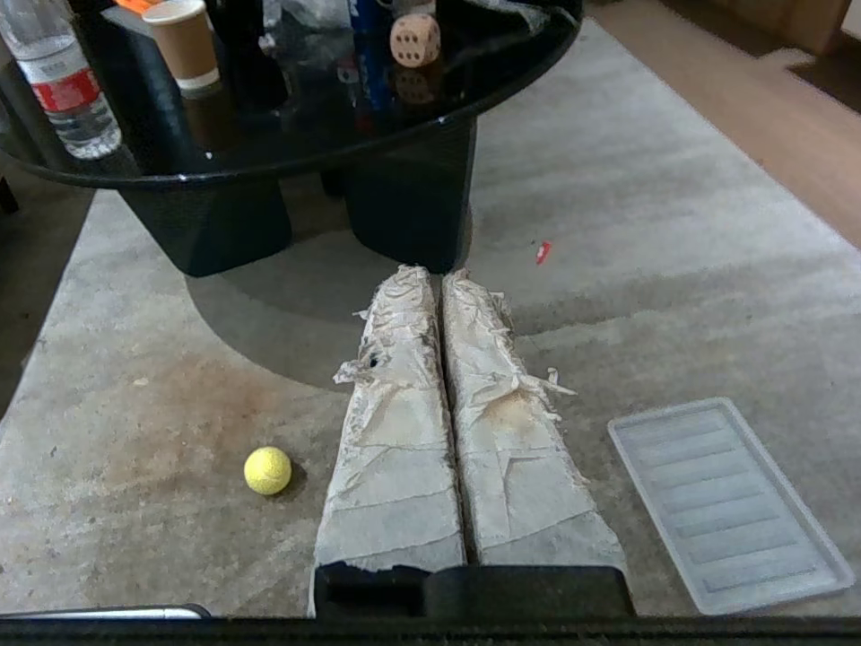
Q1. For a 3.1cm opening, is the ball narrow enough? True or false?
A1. False

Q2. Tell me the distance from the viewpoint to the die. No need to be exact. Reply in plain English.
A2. 72cm or so.

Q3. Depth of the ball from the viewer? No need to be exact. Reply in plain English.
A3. Somewhere near 80cm.

